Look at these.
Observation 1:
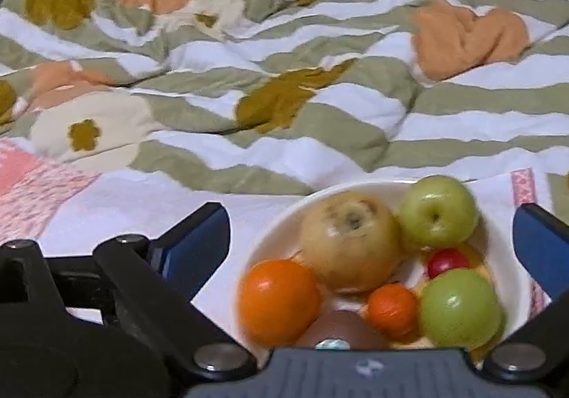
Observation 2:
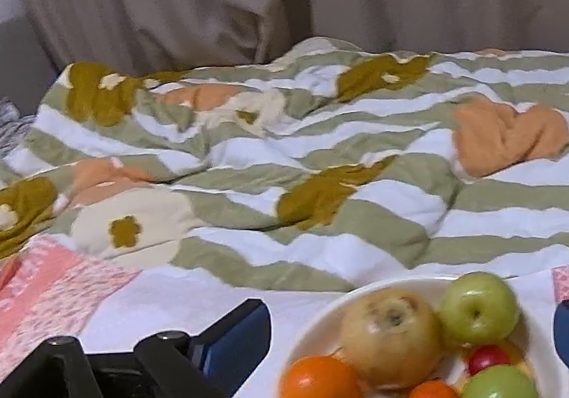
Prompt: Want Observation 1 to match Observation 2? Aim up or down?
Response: Up

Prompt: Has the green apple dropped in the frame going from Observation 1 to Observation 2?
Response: Yes

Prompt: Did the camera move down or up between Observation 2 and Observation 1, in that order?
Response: Down

